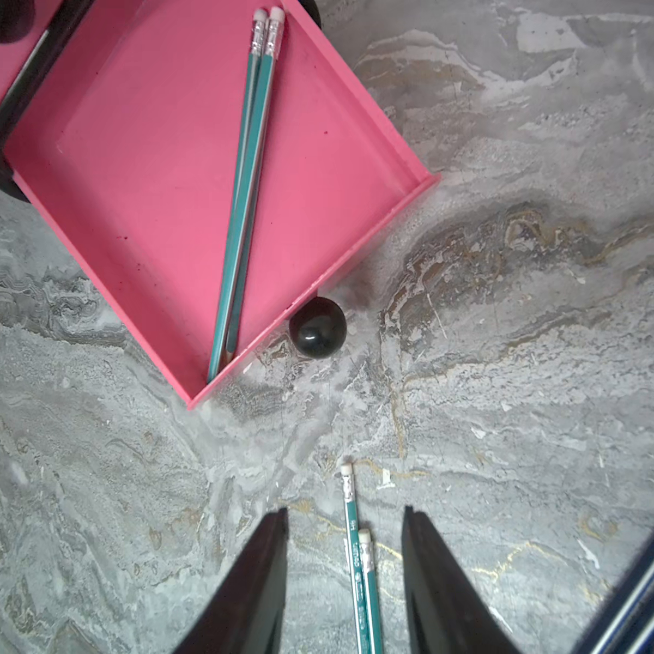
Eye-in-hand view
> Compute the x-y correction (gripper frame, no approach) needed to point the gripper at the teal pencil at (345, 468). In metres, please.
Left by 0.003 m; down by 0.087 m.
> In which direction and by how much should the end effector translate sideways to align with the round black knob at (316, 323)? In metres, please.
Left by 0.017 m.
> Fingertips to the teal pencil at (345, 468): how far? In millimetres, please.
133 mm.
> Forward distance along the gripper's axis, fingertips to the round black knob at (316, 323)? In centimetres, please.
10.1 cm.
